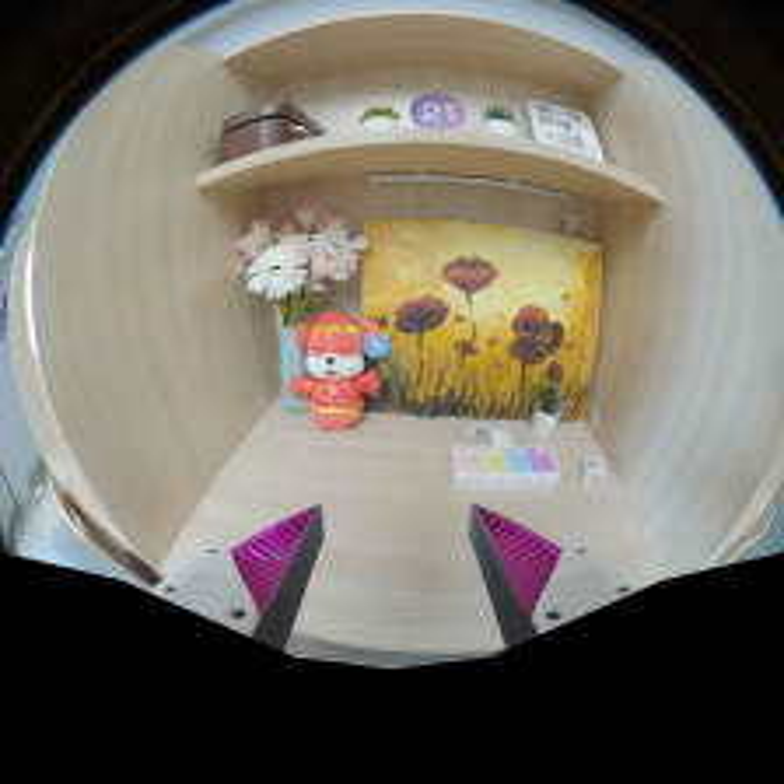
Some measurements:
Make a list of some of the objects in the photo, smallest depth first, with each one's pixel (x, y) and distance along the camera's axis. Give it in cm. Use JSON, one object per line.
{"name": "small white box", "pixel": [593, 467], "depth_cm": 44.8}
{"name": "pink and white flowers", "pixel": [288, 264], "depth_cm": 48.7}
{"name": "small white box", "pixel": [502, 439], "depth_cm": 52.5}
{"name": "yellow flower painting", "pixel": [474, 316], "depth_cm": 56.7}
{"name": "small potted plant", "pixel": [547, 411], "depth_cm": 56.8}
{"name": "red plush toy", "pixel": [337, 386], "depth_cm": 57.4}
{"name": "blue vase", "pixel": [292, 362], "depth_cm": 59.8}

